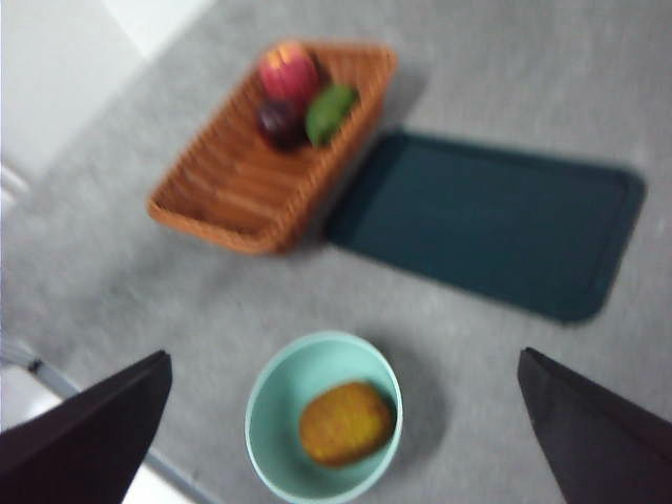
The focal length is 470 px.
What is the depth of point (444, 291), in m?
0.422
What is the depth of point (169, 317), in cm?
50.9
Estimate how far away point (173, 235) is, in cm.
57.3
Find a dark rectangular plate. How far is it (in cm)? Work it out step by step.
Pixel: (492, 221)
Opposite edges: (359, 168), (623, 256)
Apparent span = √((623 − 359)² + (256 − 168)²) = 278 px
Physical span ≈ 26.9 cm
Distance from the camera = focal length × physical span ÷ apparent span = 470 × 26.9 ÷ 278 = 45.5 cm
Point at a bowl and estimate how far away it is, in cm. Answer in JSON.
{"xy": [275, 440], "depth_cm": 37.5}
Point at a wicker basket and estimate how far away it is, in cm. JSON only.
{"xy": [231, 183], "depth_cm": 57.5}
